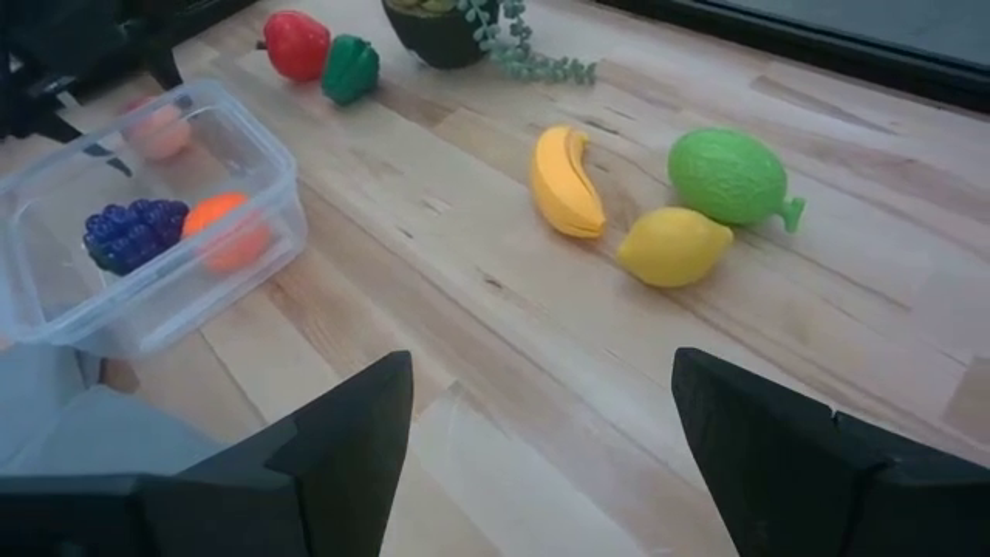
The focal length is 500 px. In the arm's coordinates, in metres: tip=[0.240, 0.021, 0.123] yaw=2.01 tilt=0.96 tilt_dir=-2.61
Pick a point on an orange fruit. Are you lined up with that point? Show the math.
Orange fruit: pixel (235, 249)
Going straight down, the gripper lands at: (563, 500)
Gap right in the picture ~ -0.181 m
Gap up in the picture ~ 0.134 m
Picture right, in the arm's axes = (cos(yaw), sin(yaw)) = (cos(2.01), sin(2.01)) = (-0.425, 0.905)
Picture up, in the arm's axes = (-sin(yaw), cos(yaw)) = (-0.905, -0.425)
Move = gap right * picture right + gap up * picture up = -0.181 * (-0.425, 0.905) + 0.134 * (-0.905, -0.425) = (-0.044, -0.221) m
New position = tip + move = (0.240, 0.021) + (-0.044, -0.221) = (0.196, -0.200) m
Length of the move = sqrt((-0.044)**2 + (-0.221)**2) = 0.225 m
Lined up (within 0.02 m)? 0.225 >= 0.02, so no
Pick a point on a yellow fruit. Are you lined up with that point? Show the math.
Yellow fruit: pixel (675, 245)
Going straight down, the gripper lands at: (563, 500)
Gap right in the picture ~ 0.067 m
Gap up in the picture ~ 0.118 m
Picture right, in the arm's axes = (cos(yaw), sin(yaw)) = (cos(2.01), sin(2.01)) = (-0.425, 0.905)
Picture up, in the arm's axes = (-sin(yaw), cos(yaw)) = (-0.905, -0.425)
Move = gap right * picture right + gap up * picture up = 0.067 * (-0.425, 0.905) + 0.118 * (-0.905, -0.425) = (-0.135, 0.010) m
New position = tip + move = (0.240, 0.021) + (-0.135, 0.010) = (0.105, 0.031) m
Length of the move = sqrt((-0.135)**2 + 0.010**2) = 0.135 m
Lined up (within 0.02 m)? 0.135 >= 0.02, so no
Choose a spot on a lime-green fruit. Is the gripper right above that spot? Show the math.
Lime-green fruit: pixel (727, 172)
Going straight down, the gripper lands at: (563, 500)
Gap right in the picture ~ 0.103 m
Gap up in the picture ~ 0.161 m
Picture right, in the arm's axes = (cos(yaw), sin(yaw)) = (cos(2.01), sin(2.01)) = (-0.425, 0.905)
Picture up, in the arm's axes = (-sin(yaw), cos(yaw)) = (-0.905, -0.425)
Move = gap right * picture right + gap up * picture up = 0.103 * (-0.425, 0.905) + 0.161 * (-0.905, -0.425) = (-0.189, 0.025) m
New position = tip + move = (0.240, 0.021) + (-0.189, 0.025) = (0.051, 0.046) m
Length of the move = sqrt((-0.189)**2 + 0.025**2) = 0.191 m
Lined up (within 0.02 m)? 0.191 >= 0.02, so no
